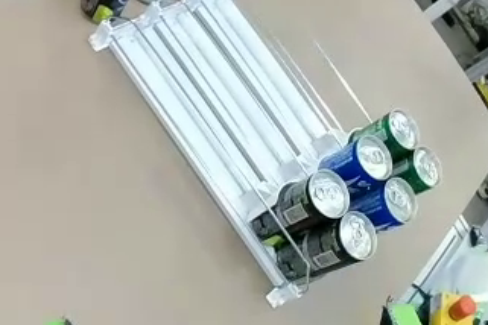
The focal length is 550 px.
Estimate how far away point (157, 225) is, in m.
0.58
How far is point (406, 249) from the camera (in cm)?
74.9
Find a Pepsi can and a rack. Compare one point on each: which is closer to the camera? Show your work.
Pepsi can: at (362, 163), depth ≈ 55.7 cm
Rack: at (240, 110), depth ≈ 68.4 cm
Compare the depths: 55.7 < 68.4
Closer: Pepsi can
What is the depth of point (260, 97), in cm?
70.8
